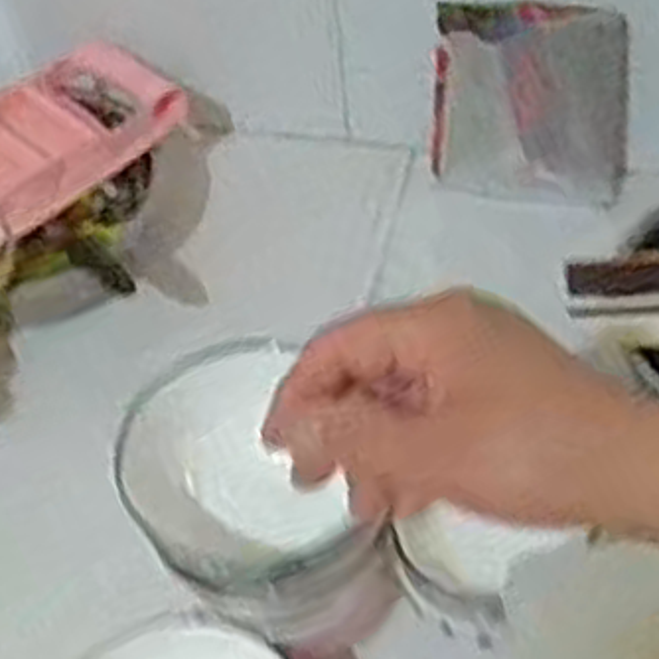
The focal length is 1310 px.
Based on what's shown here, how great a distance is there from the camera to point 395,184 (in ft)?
3.189

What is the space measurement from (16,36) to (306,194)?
0.237m

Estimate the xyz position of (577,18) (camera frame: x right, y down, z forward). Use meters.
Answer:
(0.158, -0.198, 0.828)

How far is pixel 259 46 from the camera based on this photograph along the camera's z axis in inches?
36.94

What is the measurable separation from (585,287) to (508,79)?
15.8cm

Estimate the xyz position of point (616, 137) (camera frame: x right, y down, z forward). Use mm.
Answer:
(196, -131, 884)

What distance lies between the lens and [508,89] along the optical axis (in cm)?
84.4

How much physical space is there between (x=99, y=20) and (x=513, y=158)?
0.316 metres

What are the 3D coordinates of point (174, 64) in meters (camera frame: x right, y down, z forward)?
(-0.112, -0.193, 0.956)

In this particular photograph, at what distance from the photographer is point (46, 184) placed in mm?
849

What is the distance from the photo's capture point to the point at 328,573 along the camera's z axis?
2.012ft

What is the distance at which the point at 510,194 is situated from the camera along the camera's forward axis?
0.868 meters

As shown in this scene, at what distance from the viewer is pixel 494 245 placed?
0.876m

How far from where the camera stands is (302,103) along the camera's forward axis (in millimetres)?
958

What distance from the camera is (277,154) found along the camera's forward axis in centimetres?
97.7
